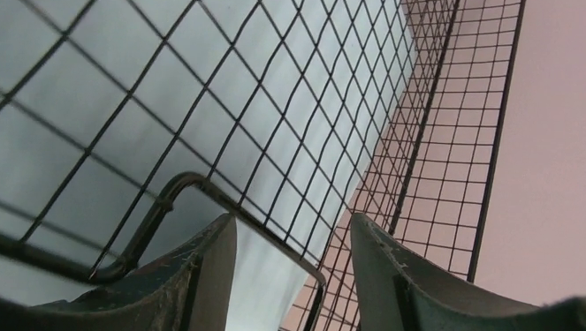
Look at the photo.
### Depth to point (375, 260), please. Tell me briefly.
From the lens, point (375, 260) is about 3.8 in away.

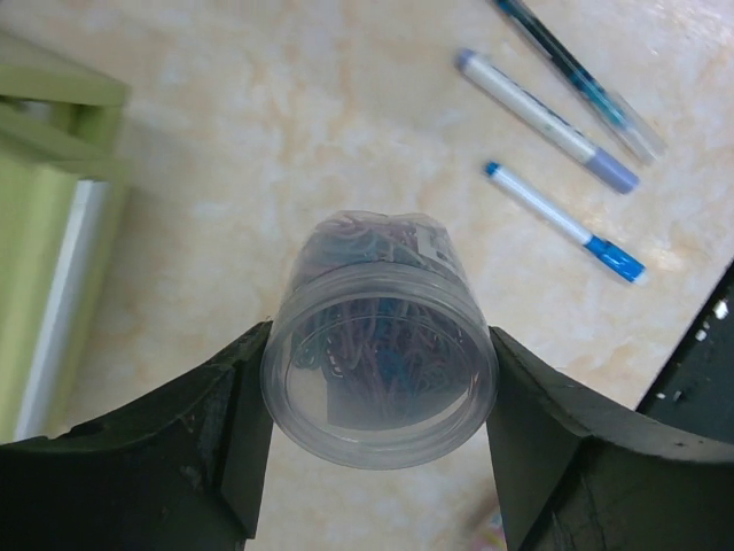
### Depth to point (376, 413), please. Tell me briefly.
From the lens, point (376, 413) is about 5.0 in away.

